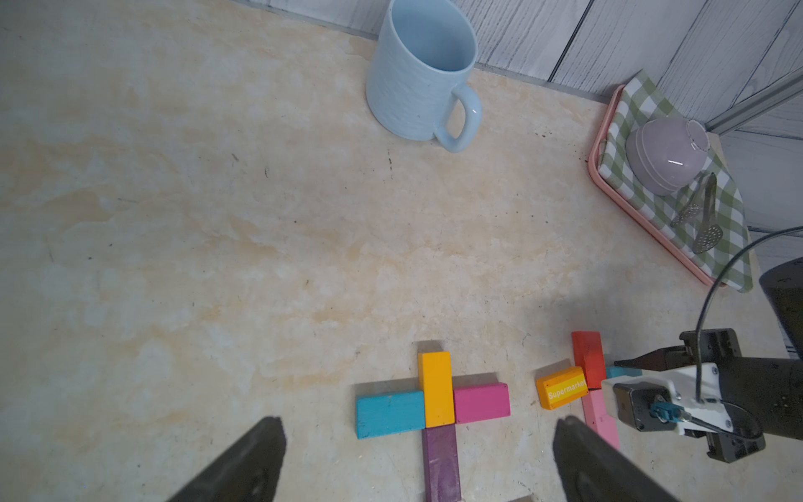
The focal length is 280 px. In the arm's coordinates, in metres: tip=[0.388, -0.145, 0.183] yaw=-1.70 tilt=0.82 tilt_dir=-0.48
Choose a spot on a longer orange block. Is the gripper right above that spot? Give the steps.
Longer orange block: pixel (433, 361)
Spot straight below the gripper: (344, 378)
Gap right in the picture ≈ 0.079 m
Gap up in the picture ≈ 0.012 m
Picture right, in the arm's axes = (cos(yaw), sin(yaw)) = (cos(-1.70), sin(-1.70)) = (-0.129, -0.992)
Picture up, in the arm's axes = (-sin(yaw), cos(yaw)) = (0.992, -0.129)
Move = gap right · picture right + gap up · picture up = 0.079 · (-0.129, -0.992) + 0.012 · (0.992, -0.129) = (0.002, -0.080) m
New position = tip + move = (0.388, -0.145) + (0.002, -0.080) = (0.390, -0.225) m
Distance to move = √(0.002² + (-0.080)²) = 0.080 m
Lined up (within 0.02 m)? 0.080 ≥ 0.02, so no
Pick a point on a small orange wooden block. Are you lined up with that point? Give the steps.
Small orange wooden block: pixel (561, 388)
Spot straight below the gripper: (344, 378)
Gap right in the picture ≈ 0.226 m
Gap up in the picture ≈ -0.015 m
Picture right, in the arm's axes = (cos(yaw), sin(yaw)) = (cos(-1.70), sin(-1.70)) = (-0.129, -0.992)
Picture up, in the arm's axes = (-sin(yaw), cos(yaw)) = (0.992, -0.129)
Move = gap right · picture right + gap up · picture up = 0.226 · (-0.129, -0.992) + (-0.015) · (0.992, -0.129) = (-0.044, -0.222) m
New position = tip + move = (0.388, -0.145) + (-0.044, -0.222) = (0.344, -0.367) m
Distance to move = √((-0.044)² + (-0.222)²) = 0.226 m
Lined up (within 0.02 m)? 0.226 ≥ 0.02, so no
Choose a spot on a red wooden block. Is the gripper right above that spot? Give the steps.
Red wooden block: pixel (586, 340)
Spot straight below the gripper: (344, 378)
Gap right in the picture ≈ 0.271 m
Gap up in the picture ≈ 0.031 m
Picture right, in the arm's axes = (cos(yaw), sin(yaw)) = (cos(-1.70), sin(-1.70)) = (-0.129, -0.992)
Picture up, in the arm's axes = (-sin(yaw), cos(yaw)) = (0.992, -0.129)
Move = gap right · picture right + gap up · picture up = 0.271 · (-0.129, -0.992) + 0.031 · (0.992, -0.129) = (-0.004, -0.273) m
New position = tip + move = (0.388, -0.145) + (-0.004, -0.273) = (0.384, -0.418) m
Distance to move = √((-0.004)² + (-0.273)²) = 0.273 m
Lined up (within 0.02 m)? 0.273 ≥ 0.02, so no
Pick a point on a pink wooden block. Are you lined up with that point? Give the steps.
Pink wooden block: pixel (481, 401)
Spot straight below the gripper: (344, 378)
Gap right in the picture ≈ 0.127 m
Gap up in the picture ≈ -0.022 m
Picture right, in the arm's axes = (cos(yaw), sin(yaw)) = (cos(-1.70), sin(-1.70)) = (-0.129, -0.992)
Picture up, in the arm's axes = (-sin(yaw), cos(yaw)) = (0.992, -0.129)
Move = gap right · picture right + gap up · picture up = 0.127 · (-0.129, -0.992) + (-0.022) · (0.992, -0.129) = (-0.038, -0.123) m
New position = tip + move = (0.388, -0.145) + (-0.038, -0.123) = (0.350, -0.268) m
Distance to move = √((-0.038)² + (-0.123)²) = 0.129 m
Lined up (within 0.02 m)? 0.129 ≥ 0.02, so no
